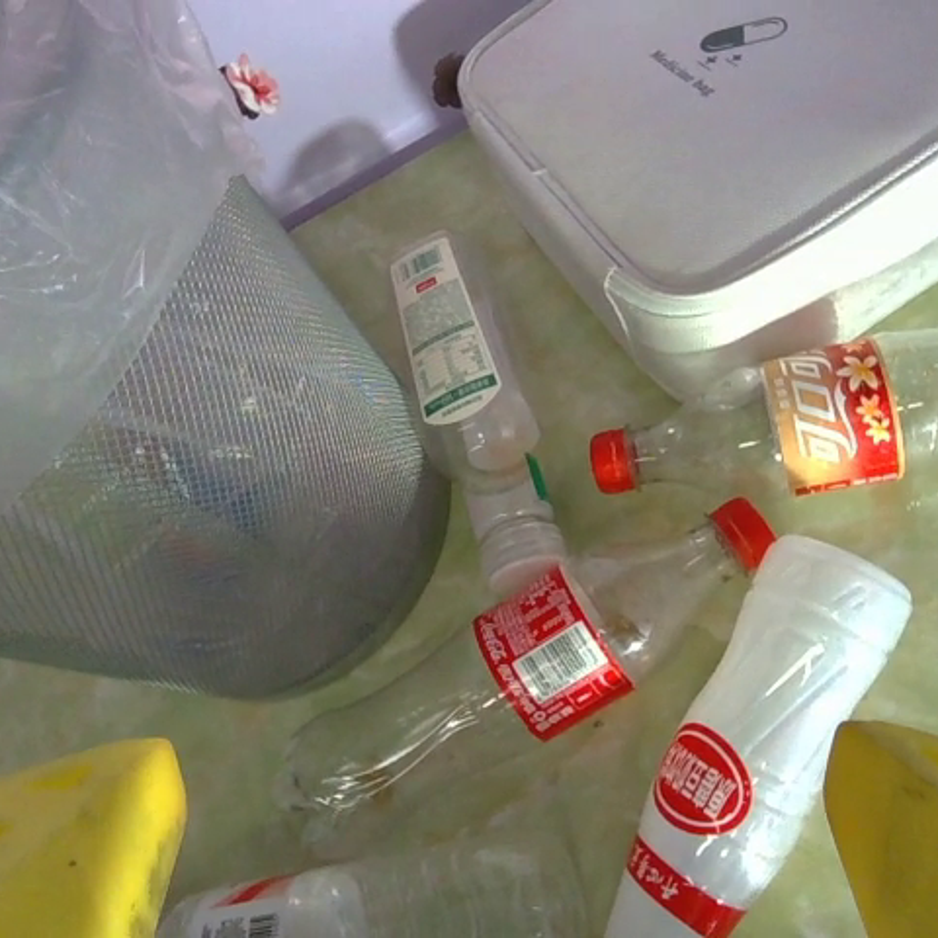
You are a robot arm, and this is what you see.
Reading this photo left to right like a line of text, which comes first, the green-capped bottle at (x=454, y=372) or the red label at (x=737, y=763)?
The green-capped bottle

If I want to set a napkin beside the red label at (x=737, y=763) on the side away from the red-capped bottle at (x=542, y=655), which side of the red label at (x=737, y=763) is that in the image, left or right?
Right

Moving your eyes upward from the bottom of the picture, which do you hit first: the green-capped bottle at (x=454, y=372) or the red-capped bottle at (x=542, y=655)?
The red-capped bottle

